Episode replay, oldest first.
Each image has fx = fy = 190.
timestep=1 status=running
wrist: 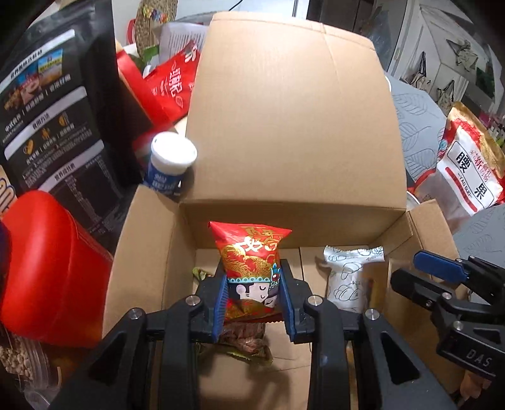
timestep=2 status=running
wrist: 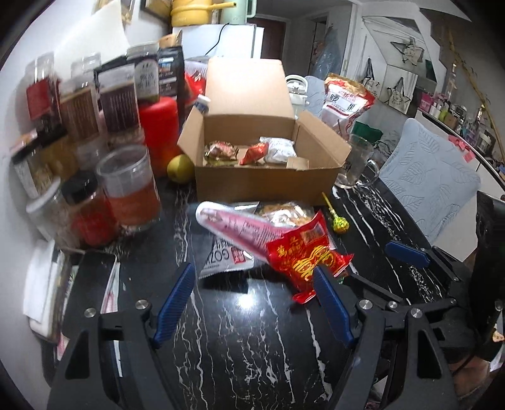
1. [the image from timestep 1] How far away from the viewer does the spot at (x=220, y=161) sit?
14.6 centimetres
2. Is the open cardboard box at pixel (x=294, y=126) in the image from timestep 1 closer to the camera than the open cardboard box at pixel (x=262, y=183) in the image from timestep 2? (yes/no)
yes
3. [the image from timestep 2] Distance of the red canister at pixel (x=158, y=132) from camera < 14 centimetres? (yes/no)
no
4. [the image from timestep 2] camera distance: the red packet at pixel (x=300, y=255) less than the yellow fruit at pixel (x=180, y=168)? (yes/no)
yes
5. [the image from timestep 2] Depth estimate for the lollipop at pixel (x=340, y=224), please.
29.2 centimetres
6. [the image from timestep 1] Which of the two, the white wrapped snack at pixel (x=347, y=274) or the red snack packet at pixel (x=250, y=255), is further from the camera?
the white wrapped snack
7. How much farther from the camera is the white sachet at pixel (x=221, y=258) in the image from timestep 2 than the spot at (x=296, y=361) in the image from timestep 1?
7.1 centimetres
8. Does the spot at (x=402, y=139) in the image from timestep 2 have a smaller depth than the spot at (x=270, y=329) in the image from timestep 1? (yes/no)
no
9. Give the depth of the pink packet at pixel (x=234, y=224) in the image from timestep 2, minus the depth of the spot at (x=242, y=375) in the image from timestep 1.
7.6 centimetres
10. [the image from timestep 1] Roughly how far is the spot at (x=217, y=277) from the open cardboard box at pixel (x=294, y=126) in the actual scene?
13.2 centimetres
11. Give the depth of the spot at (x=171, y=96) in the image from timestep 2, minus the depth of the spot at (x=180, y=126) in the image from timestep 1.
15.8 centimetres
